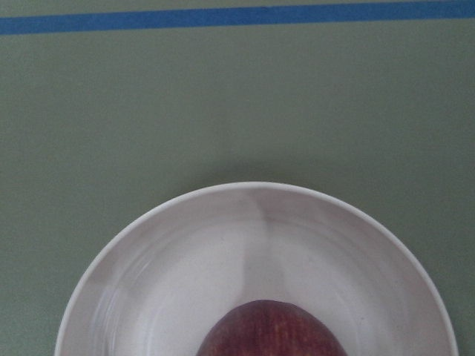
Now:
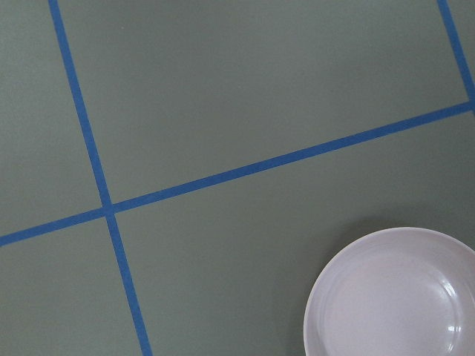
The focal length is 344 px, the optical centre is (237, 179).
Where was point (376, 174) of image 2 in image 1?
[290, 88]
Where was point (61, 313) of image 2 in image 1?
out of view
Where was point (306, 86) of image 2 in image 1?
out of view
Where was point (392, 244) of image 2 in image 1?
[277, 217]
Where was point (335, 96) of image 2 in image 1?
out of view
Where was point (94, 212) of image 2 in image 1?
out of view
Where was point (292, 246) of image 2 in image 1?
[105, 179]
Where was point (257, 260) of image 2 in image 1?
[38, 188]
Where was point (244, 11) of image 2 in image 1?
out of view
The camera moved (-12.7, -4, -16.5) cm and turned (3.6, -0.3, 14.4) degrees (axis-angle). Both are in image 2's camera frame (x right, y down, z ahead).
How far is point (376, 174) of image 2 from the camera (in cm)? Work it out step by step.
Same point in image 1: (290, 88)
Lens distortion: small
Without the rotation = (290, 88) rotated by (-3.6, 0.3, -14.4) degrees = (270, 100)
Shift in x = 270 − 376 = -106 px
Pixels from centre = 270 − 237 = 33 px
Depth = (focal length × move right − pixels from centre × move ahead) ÷ shift = (344 × (-12.7) − 33 × (-16.5)) ÷ (-106) = (-4368.8 − (-544.5)) ÷ (-106) = -3824.3 ÷ (-106) = 36.1 cm
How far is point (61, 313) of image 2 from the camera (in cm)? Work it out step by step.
Same point in image 1: out of view, so can't triangulate
Depth ≈ 36.6 cm
